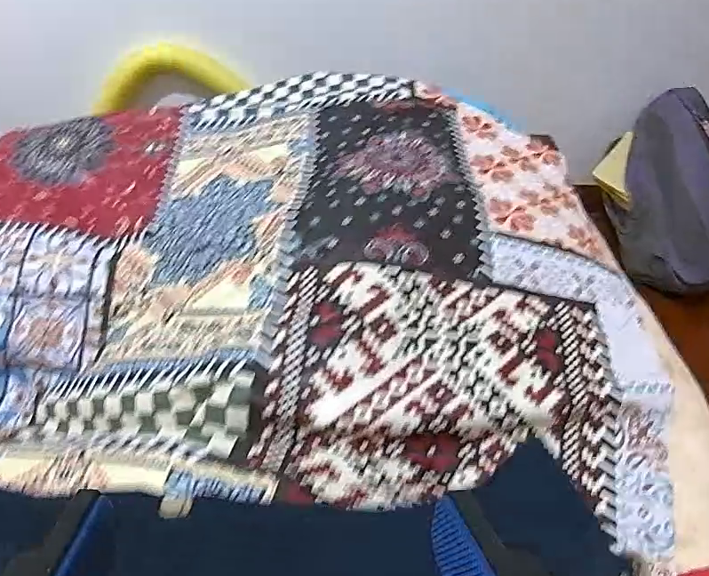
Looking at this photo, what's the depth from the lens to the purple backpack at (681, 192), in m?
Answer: 1.093 metres.
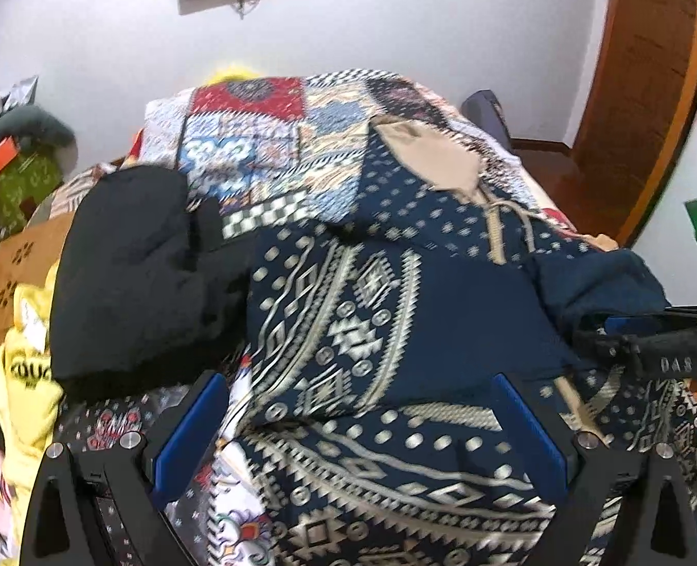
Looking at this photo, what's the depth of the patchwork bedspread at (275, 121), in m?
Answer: 0.544 metres.
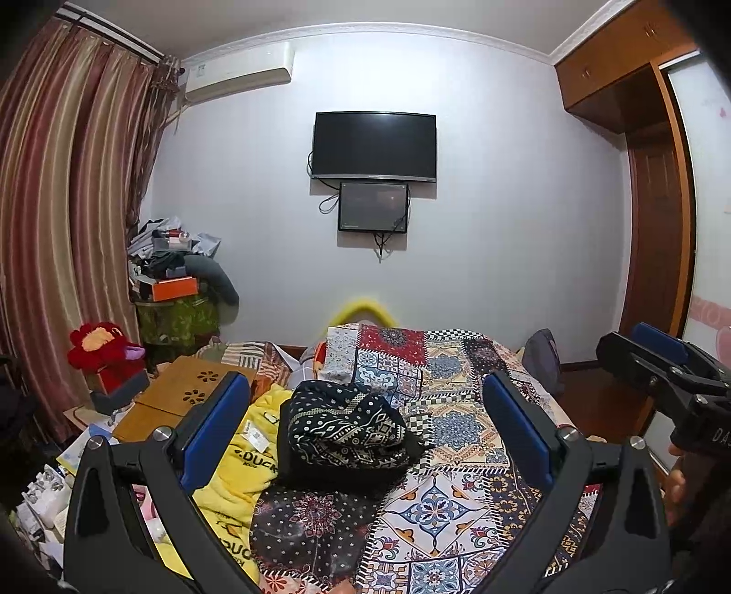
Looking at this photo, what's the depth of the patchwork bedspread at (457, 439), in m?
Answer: 0.521 metres.
